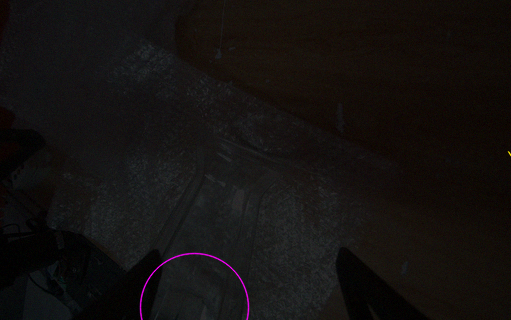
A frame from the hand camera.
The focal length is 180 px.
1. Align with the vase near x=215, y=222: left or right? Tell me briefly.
Left, that's it.
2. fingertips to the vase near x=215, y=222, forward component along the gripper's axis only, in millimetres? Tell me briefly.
113 millimeters along the approach axis.
